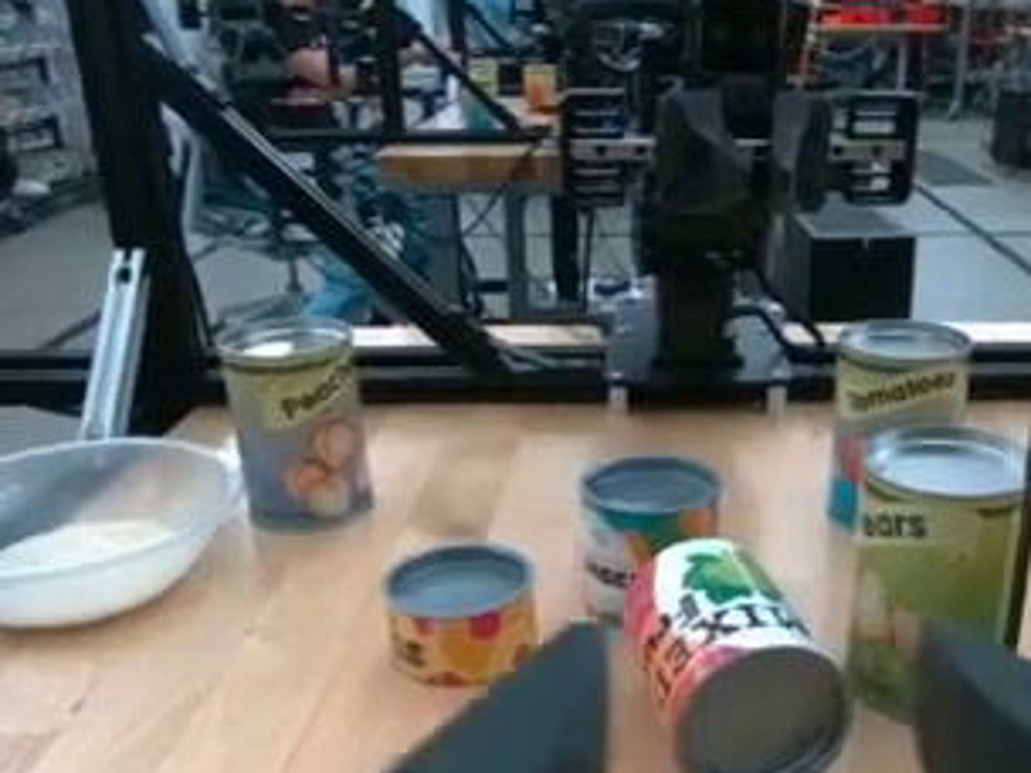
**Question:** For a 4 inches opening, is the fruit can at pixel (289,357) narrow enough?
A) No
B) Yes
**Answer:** B) Yes

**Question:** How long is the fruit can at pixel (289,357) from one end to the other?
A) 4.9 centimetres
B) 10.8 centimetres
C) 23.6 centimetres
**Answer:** B) 10.8 centimetres

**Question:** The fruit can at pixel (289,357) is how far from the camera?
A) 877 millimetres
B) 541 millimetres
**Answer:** B) 541 millimetres

